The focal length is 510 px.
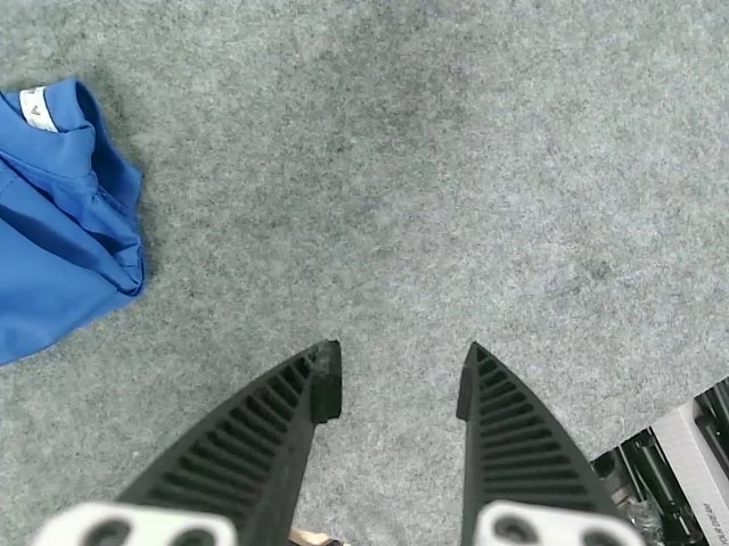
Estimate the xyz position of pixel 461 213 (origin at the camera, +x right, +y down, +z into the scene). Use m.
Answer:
(0.051, -0.035, 0.300)

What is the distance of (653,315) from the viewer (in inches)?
12.74

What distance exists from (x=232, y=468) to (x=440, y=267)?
221 millimetres

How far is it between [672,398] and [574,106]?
0.19 m

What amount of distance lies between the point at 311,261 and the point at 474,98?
0.14 meters

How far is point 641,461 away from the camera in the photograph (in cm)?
108.9

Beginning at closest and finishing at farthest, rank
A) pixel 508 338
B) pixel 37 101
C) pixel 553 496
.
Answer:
pixel 553 496, pixel 37 101, pixel 508 338

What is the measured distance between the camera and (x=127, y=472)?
268mm

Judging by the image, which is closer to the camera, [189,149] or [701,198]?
[189,149]

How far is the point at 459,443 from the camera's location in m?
0.30

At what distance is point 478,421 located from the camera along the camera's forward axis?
102mm

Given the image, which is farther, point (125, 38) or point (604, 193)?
point (604, 193)

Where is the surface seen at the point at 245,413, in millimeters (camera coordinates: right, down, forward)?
(-26, 28, 102)

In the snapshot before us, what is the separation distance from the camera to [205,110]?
0.899 feet

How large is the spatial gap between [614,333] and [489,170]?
0.13m

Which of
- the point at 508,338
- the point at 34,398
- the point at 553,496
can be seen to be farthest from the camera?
the point at 508,338

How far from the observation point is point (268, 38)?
0.28 metres

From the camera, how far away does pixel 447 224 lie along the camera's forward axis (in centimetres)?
29.9

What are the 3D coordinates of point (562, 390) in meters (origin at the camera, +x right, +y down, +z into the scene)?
(0.113, 0.071, 0.313)

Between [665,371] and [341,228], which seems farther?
[665,371]

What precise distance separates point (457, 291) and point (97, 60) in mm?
228

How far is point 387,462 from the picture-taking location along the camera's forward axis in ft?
0.96
